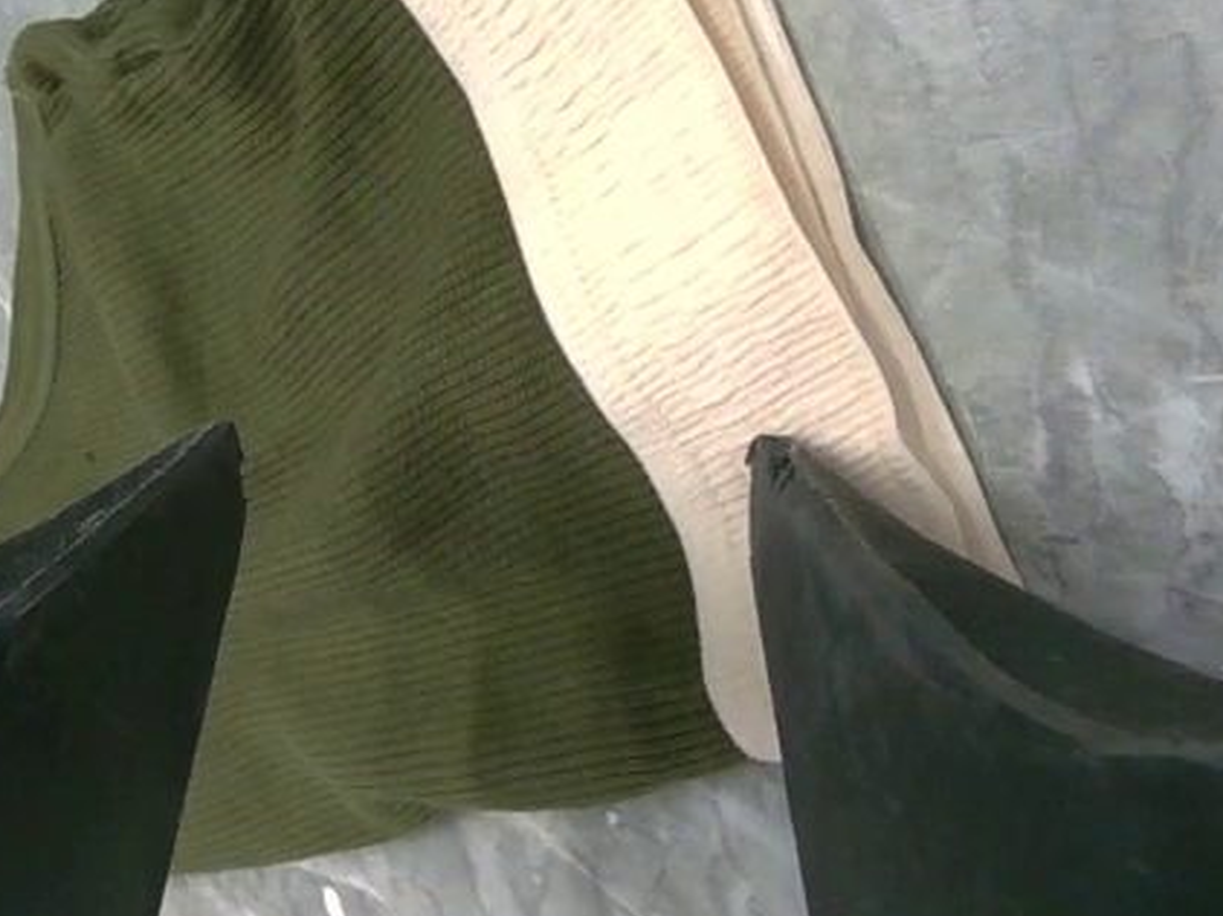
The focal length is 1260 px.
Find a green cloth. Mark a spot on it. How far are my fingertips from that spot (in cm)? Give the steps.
Where the fingertips would meet: pixel (487, 465), depth ≈ 14.9 cm
Green cloth: pixel (270, 262), depth ≈ 19.9 cm
Ahead = object depth - fingertip depth = 19.9 - 14.9 = 5.0 cm
Right of the fingertips ≈ -3.6 cm
Down from the fingertips ≈ -2.6 cm
Distance = √(ahead² + right² + down²) = √(5.0² + (-3.6)² + (-2.6)²) = 6.7 cm
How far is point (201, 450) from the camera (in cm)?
13.7
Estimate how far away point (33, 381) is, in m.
0.257
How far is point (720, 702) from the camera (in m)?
0.162
